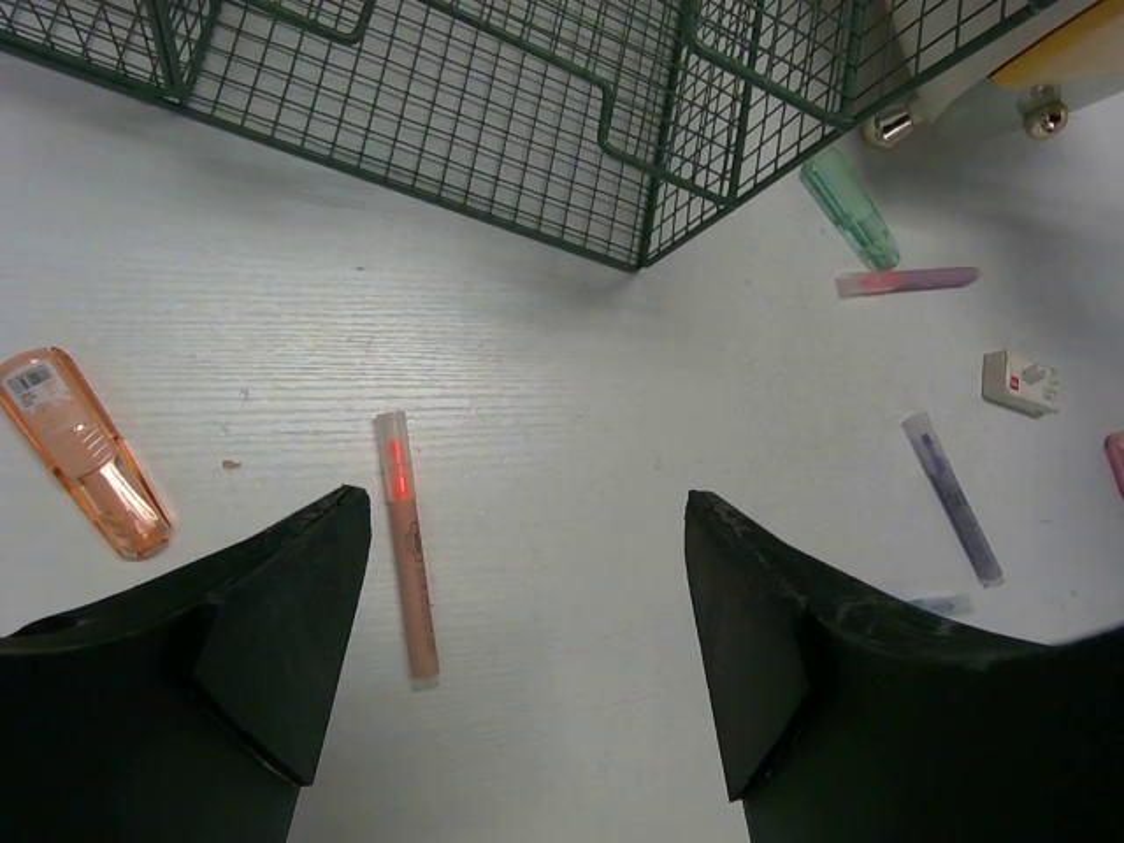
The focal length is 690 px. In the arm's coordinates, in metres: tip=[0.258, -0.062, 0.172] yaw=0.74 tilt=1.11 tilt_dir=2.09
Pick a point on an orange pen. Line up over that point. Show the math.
Orange pen: at (408, 545)
Where the gripper would land: (387, 527)
Offset right in the picture ~ 0.010 m
Offset up in the picture ~ -0.007 m
Picture right, in the arm's axes = (cos(yaw), sin(yaw)) = (cos(0.74), sin(0.74)) = (0.738, 0.674)
Picture up, in the arm's axes = (-sin(yaw), cos(yaw)) = (-0.674, 0.738)
Move = offset right * picture right + offset up * picture up = 0.010 * (0.738, 0.674) + (-0.007) * (-0.674, 0.738) = (0.012, 0.002) m
Target = tip + move = (0.258, -0.062) + (0.012, 0.002) = (0.270, -0.060) m
Length of the move = sqrt(0.012**2 + 0.002**2) = 0.012 m
Already lined up (within 0.02 m)? 0.012 < 0.02, so yes
